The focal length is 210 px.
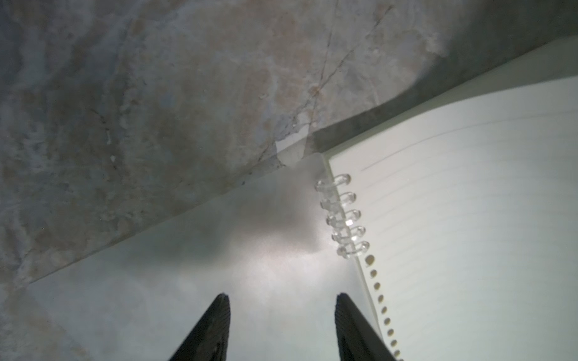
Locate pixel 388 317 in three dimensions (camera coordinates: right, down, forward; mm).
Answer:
(68, 88, 146)

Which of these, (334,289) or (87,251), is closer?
(87,251)

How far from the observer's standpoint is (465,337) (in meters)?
0.159

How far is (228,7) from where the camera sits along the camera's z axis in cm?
8.8

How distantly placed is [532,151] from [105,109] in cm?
22.5

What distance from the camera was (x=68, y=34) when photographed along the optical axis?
81 mm

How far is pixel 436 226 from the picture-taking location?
0.426 feet

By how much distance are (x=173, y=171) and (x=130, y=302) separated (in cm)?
7.7

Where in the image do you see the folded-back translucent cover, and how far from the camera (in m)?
(196, 267), 0.117 m

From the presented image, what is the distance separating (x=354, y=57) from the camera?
10.3 centimetres

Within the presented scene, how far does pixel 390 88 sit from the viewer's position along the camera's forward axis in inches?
4.34

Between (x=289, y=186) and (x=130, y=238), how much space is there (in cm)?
8.6

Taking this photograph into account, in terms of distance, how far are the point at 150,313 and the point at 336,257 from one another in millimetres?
113

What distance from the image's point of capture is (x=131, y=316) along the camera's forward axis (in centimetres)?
11.8

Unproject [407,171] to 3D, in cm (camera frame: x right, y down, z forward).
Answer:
(6.6, -0.5, 12.0)

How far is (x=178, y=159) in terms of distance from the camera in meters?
0.101

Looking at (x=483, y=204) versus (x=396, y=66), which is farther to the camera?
(x=483, y=204)

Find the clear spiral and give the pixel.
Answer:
(341, 214)

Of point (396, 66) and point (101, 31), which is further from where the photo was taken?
point (396, 66)
